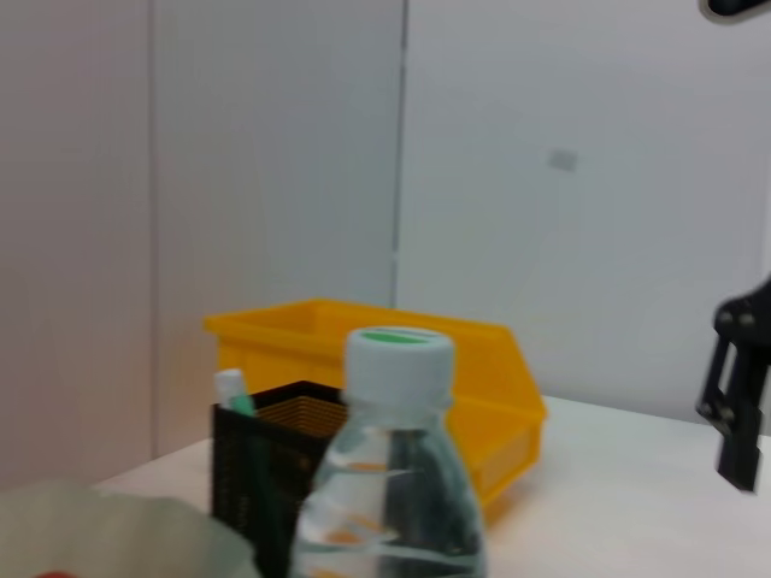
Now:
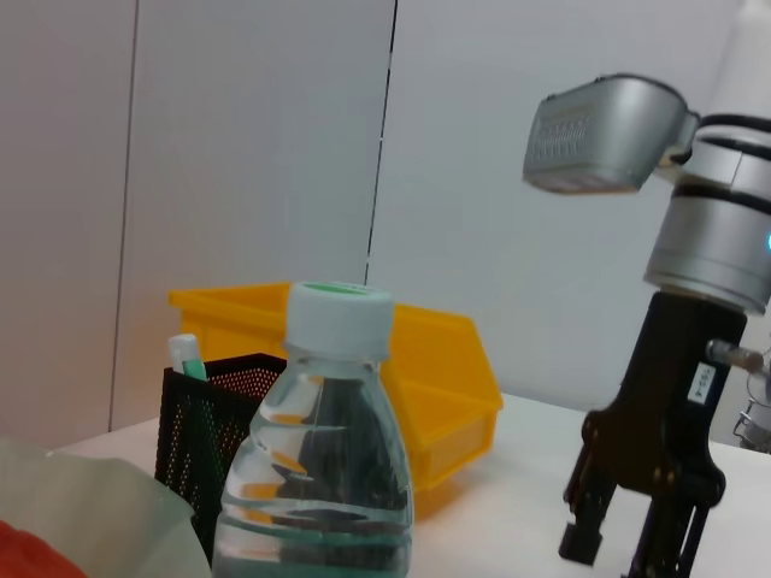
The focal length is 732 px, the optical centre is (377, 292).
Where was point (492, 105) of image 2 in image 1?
[513, 104]
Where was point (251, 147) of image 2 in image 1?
[276, 166]
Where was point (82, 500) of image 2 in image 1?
[139, 541]
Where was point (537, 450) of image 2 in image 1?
[583, 455]
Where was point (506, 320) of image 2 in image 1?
[540, 321]
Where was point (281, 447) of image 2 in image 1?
[351, 503]
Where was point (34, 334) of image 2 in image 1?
[76, 370]
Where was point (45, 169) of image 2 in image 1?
[78, 206]
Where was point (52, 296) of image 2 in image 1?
[92, 331]
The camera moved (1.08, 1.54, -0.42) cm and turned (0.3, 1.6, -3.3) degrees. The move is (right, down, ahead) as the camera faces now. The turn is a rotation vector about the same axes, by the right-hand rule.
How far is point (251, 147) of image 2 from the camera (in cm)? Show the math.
Same point in image 1: (276, 166)
Lens distortion: small
Without the rotation = (276, 166) rotated by (-0.3, -1.6, 3.3) degrees = (263, 163)
Shift in y = 163 - 147 = 16 px
Pixels from centre = 163 - 292 = -129 px
Depth = (focal length * move down - pixels from centre * move ahead) / shift = (732 * 1.54 - (-129) * (-0.42)) / 16 = (1127.28 - 54.18) / 16 = 1073.1 / 16 = 67.1 cm
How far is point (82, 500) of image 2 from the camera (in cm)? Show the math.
Same point in image 1: (139, 541)
Lens distortion: small
Without the rotation = (139, 541) rotated by (-0.3, -1.6, 3.3) degrees = (101, 533)
Shift in y = 533 - 500 = 33 px
Pixels from centre = 533 - 292 = 241 px
Depth = (focal length * move down - pixels from centre * move ahead) / shift = (732 * 1.54 - 241 * (-0.42)) / 33 = (1127.28 - (-101.22)) / 33 = 1228.5 / 33 = 37.2 cm
